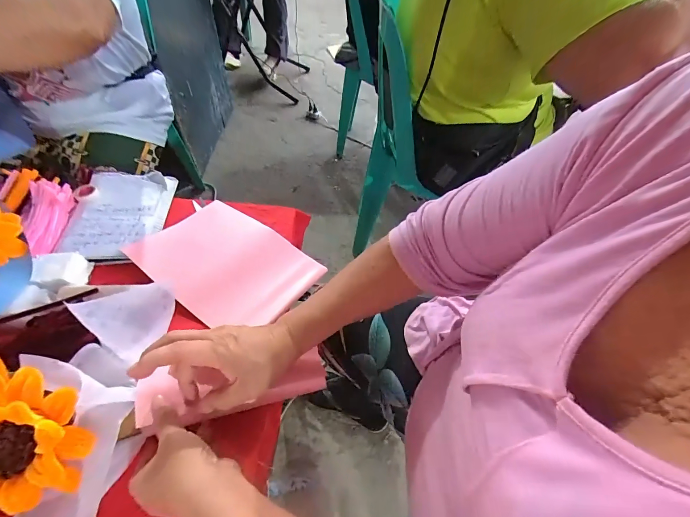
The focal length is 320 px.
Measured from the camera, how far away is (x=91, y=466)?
28.2cm

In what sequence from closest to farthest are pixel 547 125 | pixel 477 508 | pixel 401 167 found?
pixel 477 508
pixel 547 125
pixel 401 167

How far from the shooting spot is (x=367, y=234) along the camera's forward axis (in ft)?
4.19

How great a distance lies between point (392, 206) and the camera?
1.19 meters

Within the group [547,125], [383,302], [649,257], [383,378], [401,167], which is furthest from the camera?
[401,167]

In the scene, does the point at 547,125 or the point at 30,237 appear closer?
the point at 30,237

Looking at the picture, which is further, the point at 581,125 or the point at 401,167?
the point at 401,167

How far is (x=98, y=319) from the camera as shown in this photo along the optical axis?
329mm

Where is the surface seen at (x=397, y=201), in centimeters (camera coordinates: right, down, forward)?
(19.0, -20.7, 118.1)

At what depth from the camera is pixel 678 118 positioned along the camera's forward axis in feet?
0.55

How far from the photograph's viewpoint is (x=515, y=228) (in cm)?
25.5

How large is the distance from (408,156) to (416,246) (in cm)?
72.5

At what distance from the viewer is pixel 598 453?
0.16m

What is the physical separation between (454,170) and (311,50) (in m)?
2.11

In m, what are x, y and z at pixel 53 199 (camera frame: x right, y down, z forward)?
(-0.460, -0.094, 0.513)

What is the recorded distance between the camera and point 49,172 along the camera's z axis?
0.69m

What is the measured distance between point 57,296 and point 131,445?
23.6cm

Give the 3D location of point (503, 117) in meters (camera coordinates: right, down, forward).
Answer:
(0.303, -0.269, 0.620)

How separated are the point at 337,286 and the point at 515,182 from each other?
19.0cm

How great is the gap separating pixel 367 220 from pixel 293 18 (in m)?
1.29

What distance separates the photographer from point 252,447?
0.79m

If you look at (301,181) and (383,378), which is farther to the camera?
(301,181)

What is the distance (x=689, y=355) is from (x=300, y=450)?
815mm
